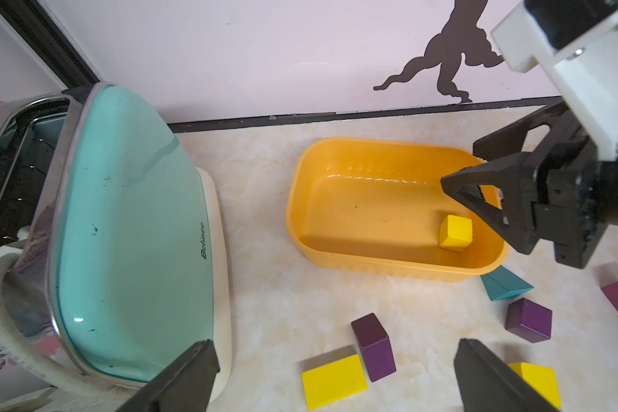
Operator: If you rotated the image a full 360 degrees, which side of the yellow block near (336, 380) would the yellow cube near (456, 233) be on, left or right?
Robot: right
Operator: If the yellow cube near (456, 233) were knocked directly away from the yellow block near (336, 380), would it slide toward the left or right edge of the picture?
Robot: right
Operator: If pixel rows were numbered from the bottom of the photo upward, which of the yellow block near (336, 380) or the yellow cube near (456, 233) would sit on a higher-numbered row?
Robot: the yellow cube
